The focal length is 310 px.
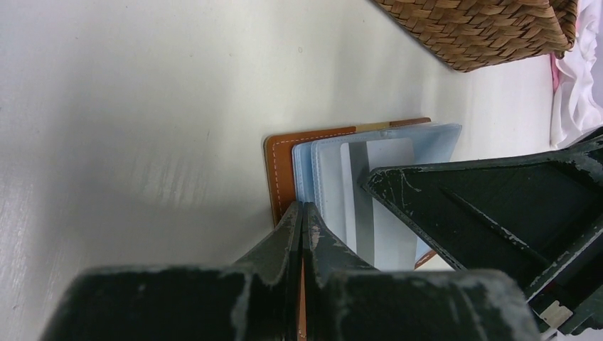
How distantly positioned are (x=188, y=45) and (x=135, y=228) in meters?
0.070

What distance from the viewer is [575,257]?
0.359ft

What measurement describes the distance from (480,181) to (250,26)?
121 millimetres

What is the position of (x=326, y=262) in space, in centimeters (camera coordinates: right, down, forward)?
(0.5, 2.3, 7.9)

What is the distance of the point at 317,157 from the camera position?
152 millimetres

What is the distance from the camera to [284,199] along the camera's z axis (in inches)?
5.75

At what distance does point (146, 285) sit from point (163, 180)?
0.286ft

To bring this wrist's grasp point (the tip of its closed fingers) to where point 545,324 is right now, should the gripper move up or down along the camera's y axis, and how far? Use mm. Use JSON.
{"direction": "down", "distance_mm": 40}

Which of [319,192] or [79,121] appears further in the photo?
[319,192]

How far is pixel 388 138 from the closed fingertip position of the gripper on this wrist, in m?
0.072

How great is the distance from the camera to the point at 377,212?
17.9 cm

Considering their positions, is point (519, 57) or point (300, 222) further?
point (519, 57)

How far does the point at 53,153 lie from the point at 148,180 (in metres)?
0.027

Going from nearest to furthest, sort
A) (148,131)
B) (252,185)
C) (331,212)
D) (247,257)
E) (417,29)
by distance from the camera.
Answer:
(247,257), (148,131), (252,185), (331,212), (417,29)

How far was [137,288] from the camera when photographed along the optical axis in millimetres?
32

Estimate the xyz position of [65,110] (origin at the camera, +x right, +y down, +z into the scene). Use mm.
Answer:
(-73, -19, 92)

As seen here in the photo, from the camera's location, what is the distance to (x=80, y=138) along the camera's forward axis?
0.095 metres

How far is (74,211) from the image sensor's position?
94 millimetres

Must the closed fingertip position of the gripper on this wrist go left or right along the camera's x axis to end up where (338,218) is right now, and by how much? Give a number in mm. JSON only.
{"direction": "right", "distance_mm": 19}

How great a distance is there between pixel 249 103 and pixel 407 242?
5.13 inches

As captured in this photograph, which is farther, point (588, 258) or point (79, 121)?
point (588, 258)

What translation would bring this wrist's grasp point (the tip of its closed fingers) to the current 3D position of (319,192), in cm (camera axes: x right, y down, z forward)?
(0.9, -0.8, 0.5)

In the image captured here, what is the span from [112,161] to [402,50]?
0.634 ft

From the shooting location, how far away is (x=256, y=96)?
0.136 m

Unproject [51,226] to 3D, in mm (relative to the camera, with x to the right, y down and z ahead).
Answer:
(-76, 17, 91)

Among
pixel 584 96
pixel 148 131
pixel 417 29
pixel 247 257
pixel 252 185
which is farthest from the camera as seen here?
pixel 584 96

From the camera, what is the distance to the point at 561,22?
22.9 centimetres
